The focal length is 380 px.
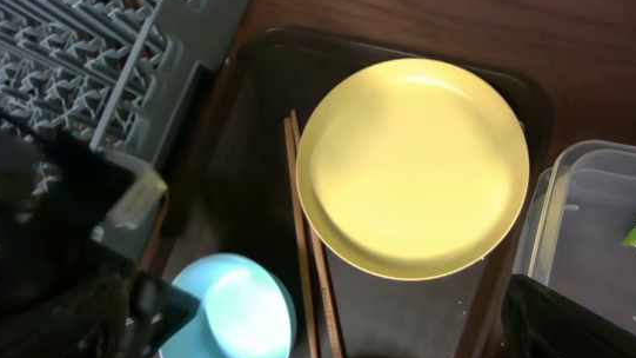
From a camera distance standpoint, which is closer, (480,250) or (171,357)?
(480,250)

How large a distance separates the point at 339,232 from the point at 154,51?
0.233 meters

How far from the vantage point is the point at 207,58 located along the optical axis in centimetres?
39.1

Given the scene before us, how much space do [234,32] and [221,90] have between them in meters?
0.068

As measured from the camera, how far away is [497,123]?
30.8 cm

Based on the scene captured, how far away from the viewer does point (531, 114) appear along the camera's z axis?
314 millimetres

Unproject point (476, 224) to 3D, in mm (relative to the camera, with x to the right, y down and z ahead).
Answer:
(126, 36, 306)

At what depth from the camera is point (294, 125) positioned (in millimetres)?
369

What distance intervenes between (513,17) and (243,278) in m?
0.335

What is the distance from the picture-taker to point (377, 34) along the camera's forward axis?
368 mm

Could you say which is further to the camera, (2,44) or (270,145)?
(2,44)

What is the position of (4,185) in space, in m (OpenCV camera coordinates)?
(-0.118, 0.002, 0.140)

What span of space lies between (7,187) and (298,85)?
0.908 ft

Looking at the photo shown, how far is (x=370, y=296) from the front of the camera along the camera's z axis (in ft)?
1.056

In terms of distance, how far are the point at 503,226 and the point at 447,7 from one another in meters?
0.207

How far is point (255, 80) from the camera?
1.298 feet

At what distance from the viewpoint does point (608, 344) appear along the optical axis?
0.065 m

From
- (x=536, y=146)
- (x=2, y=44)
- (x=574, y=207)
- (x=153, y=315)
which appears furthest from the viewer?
(x=2, y=44)

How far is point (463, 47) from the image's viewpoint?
342 mm

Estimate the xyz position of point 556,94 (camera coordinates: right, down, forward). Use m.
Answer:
(0.195, -0.069, 0.312)

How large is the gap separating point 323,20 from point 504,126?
205 millimetres

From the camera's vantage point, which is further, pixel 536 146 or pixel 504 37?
pixel 504 37

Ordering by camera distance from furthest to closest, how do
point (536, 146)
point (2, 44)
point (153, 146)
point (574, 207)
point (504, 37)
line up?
1. point (2, 44)
2. point (153, 146)
3. point (504, 37)
4. point (536, 146)
5. point (574, 207)
